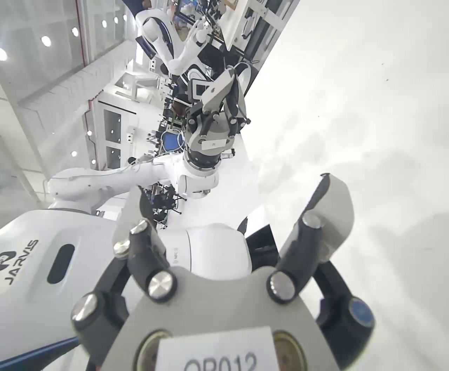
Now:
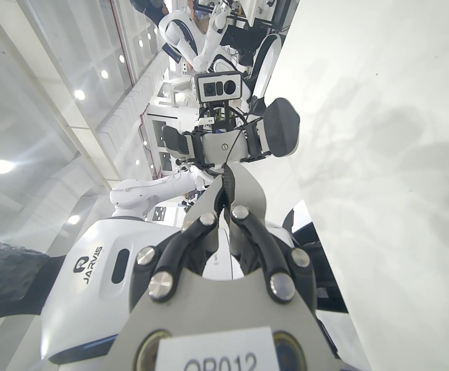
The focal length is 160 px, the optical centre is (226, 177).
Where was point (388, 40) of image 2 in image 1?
[329, 95]
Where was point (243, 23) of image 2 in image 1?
[219, 44]
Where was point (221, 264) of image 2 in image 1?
[180, 262]
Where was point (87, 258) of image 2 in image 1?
[13, 253]
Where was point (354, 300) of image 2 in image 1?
hidden
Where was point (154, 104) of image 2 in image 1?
[109, 92]
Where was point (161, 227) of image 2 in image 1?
[116, 223]
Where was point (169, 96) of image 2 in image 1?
[130, 88]
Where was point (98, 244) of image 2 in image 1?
[32, 237]
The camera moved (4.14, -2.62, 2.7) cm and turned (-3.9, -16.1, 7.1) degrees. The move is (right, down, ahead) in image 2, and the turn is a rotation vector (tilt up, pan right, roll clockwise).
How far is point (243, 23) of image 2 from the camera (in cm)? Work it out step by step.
Match in image 1: (219, 44)
Lens distortion: small
Without the rotation = (219, 44) rotated by (3.9, 16.1, -7.1) degrees = (247, 22)
Shift in x = 247 - 243 = 4 px, too small to triangulate
Estimated depth: about 168.9 cm
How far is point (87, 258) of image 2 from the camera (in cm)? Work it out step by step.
Match in image 1: (13, 253)
Lens distortion: too large to triangulate
Estimated depth: about 34.7 cm
